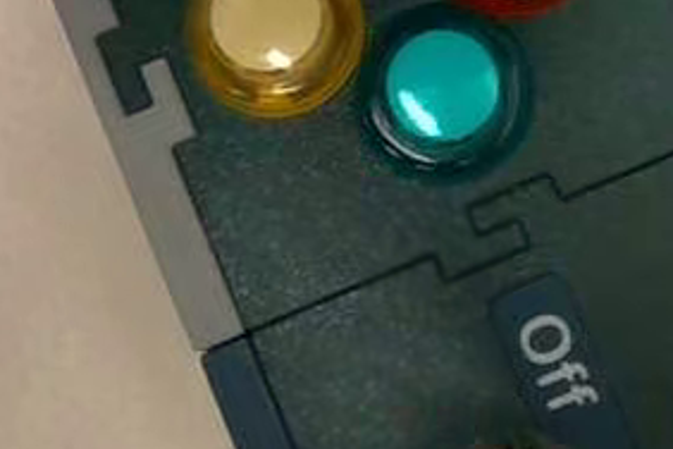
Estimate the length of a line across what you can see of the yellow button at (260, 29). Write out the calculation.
Actual span ≈ 3.2 cm
Edge pixels: (187, 29), (366, 29)
Apparent span = 366 - 187 = 179 px
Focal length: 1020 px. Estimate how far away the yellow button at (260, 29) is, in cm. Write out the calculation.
Depth = focal length × actual span / apparent span = 1020 × 3.2 / 179 = 18.2 cm
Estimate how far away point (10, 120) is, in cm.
27.6
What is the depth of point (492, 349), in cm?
18.3
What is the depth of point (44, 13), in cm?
27.7
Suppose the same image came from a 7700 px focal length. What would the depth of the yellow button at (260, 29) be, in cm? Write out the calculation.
Depth = focal length × actual span / apparent span = 7700 × 3.2 / 179 = 137.7 cm
